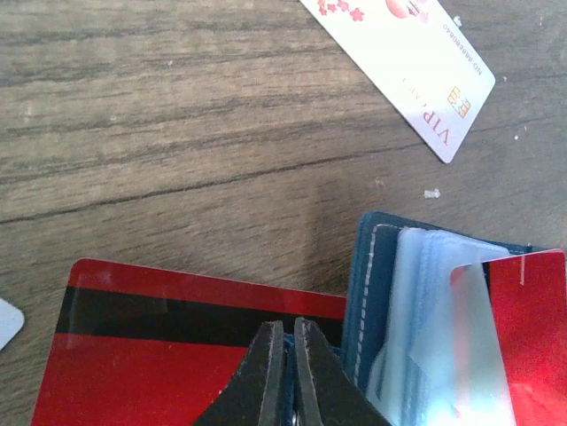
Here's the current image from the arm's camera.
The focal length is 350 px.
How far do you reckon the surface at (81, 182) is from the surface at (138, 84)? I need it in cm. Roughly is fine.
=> Close to 3 cm.
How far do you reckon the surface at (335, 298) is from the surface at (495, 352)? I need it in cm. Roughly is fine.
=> Close to 5 cm.
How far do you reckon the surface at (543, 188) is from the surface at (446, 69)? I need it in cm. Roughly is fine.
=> Close to 8 cm.
